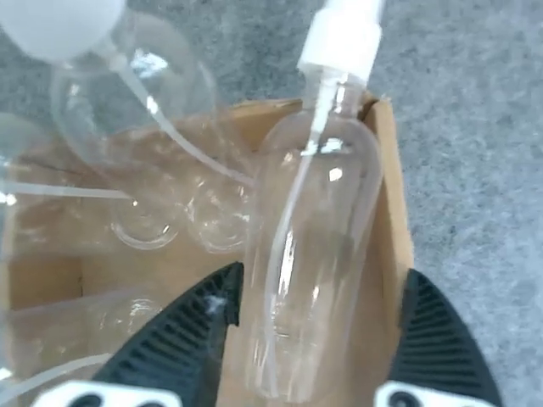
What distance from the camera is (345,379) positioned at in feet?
0.53

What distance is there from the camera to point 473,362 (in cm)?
8.4

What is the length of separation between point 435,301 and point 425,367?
25 millimetres

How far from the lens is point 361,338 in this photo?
0.16 meters

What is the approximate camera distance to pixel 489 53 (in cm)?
16.0

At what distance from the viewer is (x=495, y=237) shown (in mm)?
154

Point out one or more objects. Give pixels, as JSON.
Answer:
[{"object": "bottle", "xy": [310, 255]}]

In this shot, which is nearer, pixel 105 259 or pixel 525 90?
pixel 525 90

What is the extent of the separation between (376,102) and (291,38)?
0.227ft

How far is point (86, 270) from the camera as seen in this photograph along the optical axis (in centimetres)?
18.5

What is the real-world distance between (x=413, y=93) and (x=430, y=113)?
0.037 feet

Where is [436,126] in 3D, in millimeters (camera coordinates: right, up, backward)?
(65, 33, -162)

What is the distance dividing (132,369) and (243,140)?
97 millimetres

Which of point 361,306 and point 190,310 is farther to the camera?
point 361,306

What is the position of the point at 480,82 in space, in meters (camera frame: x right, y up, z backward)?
(0.083, 0.050, -0.160)

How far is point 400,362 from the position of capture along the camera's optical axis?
84mm

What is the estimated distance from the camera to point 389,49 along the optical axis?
168 mm
